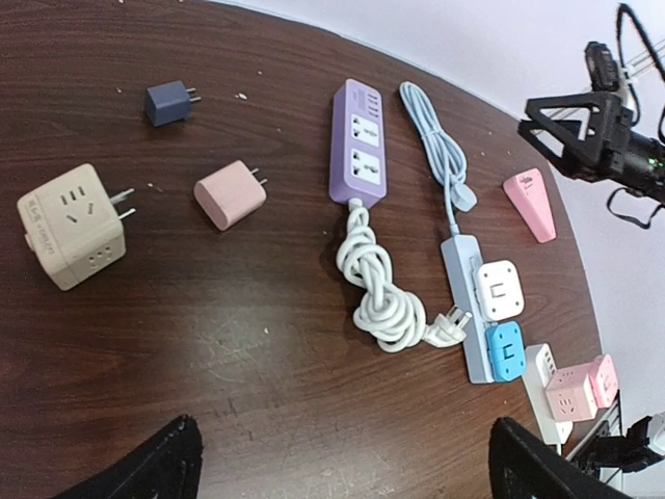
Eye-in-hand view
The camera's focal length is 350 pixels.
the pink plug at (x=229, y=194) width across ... 5 centimeters
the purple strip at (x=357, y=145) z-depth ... 35 centimeters
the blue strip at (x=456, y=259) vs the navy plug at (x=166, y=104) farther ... the blue strip
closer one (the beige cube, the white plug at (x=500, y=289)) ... the beige cube
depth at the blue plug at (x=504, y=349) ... 35 centimeters
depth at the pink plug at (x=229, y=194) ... 26 centimeters
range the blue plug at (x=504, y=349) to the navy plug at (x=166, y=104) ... 42 centimeters
